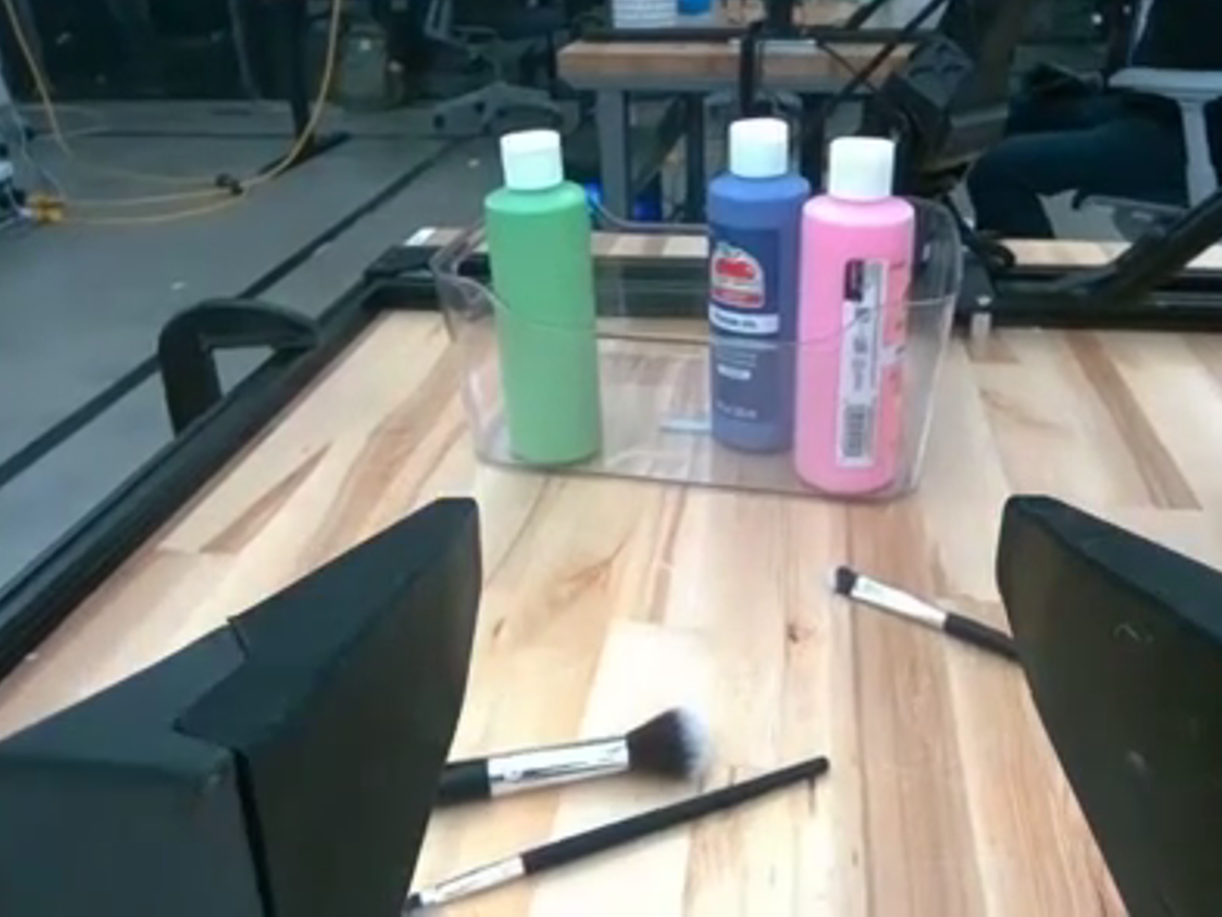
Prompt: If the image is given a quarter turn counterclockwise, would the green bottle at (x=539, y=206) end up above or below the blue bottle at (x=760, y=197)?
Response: below

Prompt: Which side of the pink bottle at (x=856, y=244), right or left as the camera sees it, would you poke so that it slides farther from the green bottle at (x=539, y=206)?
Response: left

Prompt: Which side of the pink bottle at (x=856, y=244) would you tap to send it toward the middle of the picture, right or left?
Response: right

